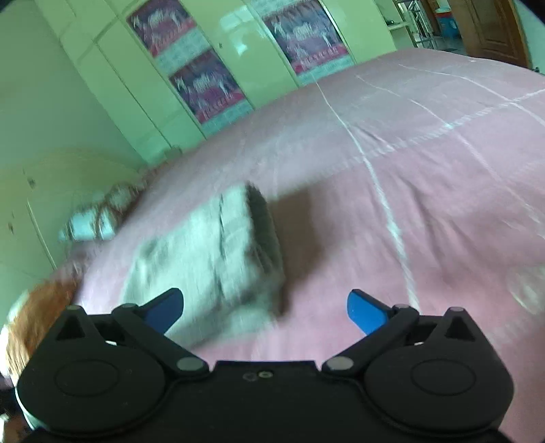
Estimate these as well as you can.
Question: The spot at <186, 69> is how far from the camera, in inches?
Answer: 55.6 in.

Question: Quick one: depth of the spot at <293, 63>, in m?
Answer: 1.439 m.

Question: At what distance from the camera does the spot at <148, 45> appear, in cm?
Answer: 123.8 cm.

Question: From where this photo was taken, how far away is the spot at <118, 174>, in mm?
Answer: 1533 mm.

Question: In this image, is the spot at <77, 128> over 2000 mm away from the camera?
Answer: No.

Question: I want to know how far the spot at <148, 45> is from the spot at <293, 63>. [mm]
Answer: 1033 mm.

